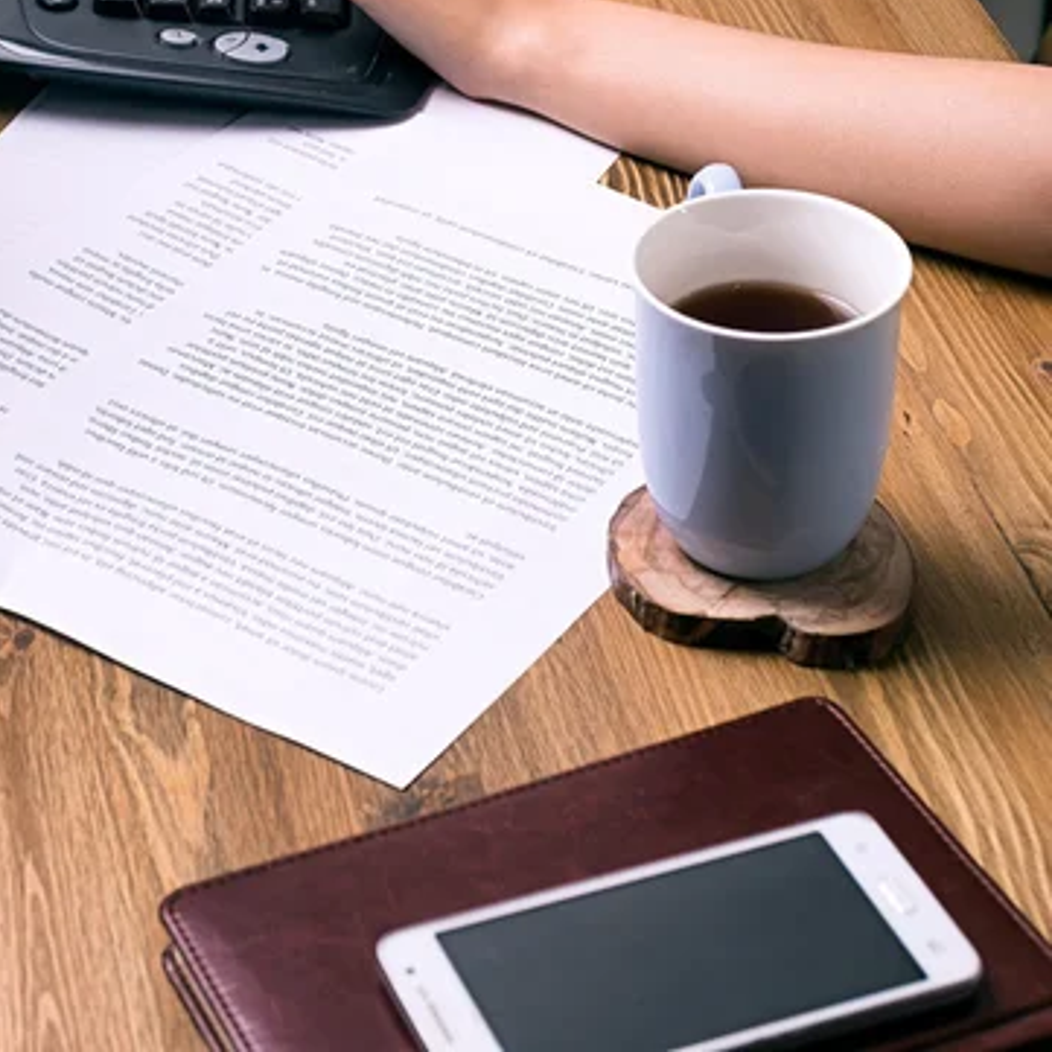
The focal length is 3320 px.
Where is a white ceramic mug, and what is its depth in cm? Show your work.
Location: (756, 391)
Edge pixels: (762, 578), (770, 190)
Size in the image = √((770 - 762)² + (578 - 190)²) = 388 px
Real size ≈ 12.9 cm
Distance from the camera = focal length × real size / size in the image = 3320 × 12.9 / 388 = 110.4 cm
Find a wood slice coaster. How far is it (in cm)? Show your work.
Location: (767, 607)
Edge pixels: (610, 575), (910, 613)
Size in the image = √((910 - 610)² + (613 - 575)²) = 302 px
Real size ≈ 10.3 cm
Distance from the camera = focal length × real size / size in the image = 3320 × 10.3 / 302 = 113.2 cm
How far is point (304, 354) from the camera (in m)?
1.237
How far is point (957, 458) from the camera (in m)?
1.197
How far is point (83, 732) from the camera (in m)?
1.104
